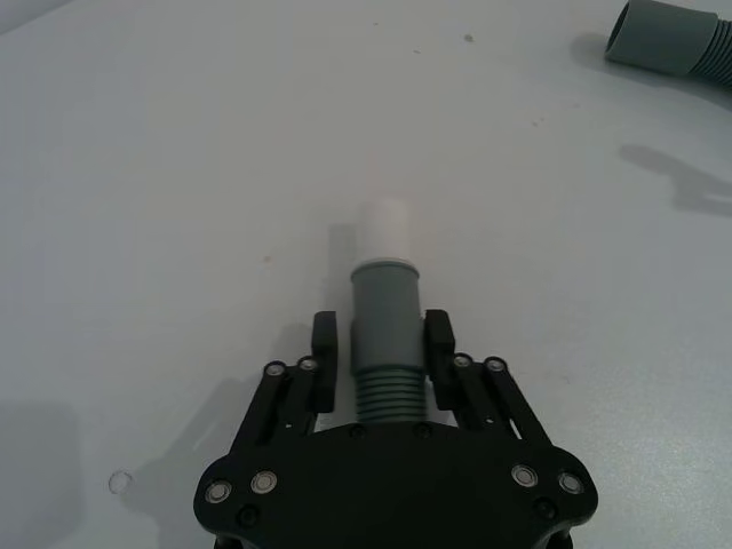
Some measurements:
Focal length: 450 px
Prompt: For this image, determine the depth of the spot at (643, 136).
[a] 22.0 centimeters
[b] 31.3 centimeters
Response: a

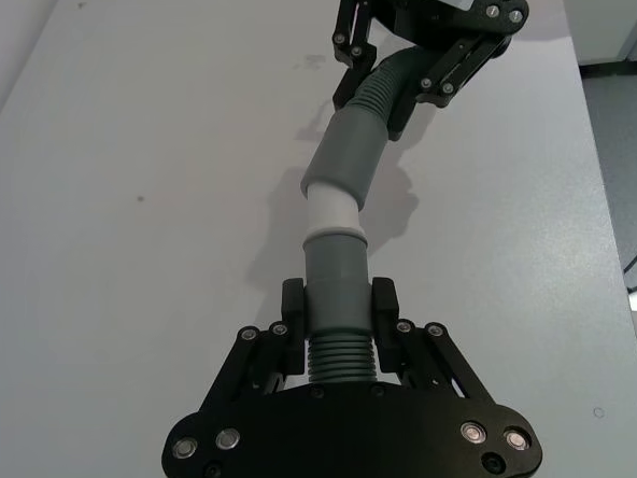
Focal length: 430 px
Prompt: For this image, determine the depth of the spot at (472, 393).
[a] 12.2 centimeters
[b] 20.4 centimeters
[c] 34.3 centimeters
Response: a

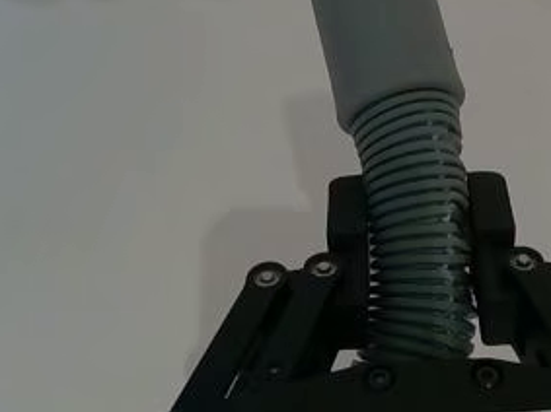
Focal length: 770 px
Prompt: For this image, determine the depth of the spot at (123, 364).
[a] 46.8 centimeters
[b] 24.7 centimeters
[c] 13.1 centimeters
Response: b

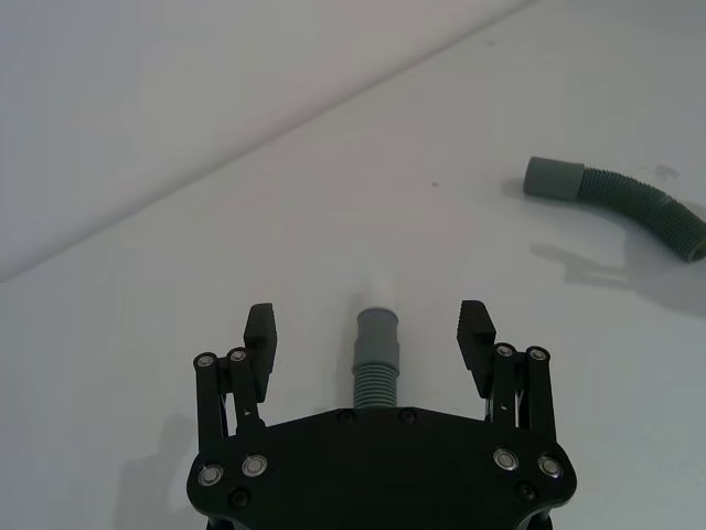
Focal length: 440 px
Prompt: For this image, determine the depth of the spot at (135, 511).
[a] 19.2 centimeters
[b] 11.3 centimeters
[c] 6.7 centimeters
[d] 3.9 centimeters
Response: a

